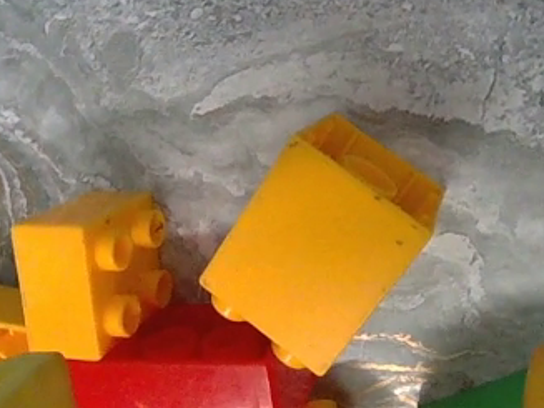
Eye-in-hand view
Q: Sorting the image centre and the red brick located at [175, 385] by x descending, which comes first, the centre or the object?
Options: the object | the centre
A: the centre
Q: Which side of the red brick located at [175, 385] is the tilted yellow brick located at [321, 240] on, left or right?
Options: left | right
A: right
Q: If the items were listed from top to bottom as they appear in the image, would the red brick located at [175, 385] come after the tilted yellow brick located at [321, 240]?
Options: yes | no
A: yes
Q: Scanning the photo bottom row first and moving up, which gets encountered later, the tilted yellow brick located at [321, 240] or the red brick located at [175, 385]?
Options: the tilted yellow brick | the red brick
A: the tilted yellow brick
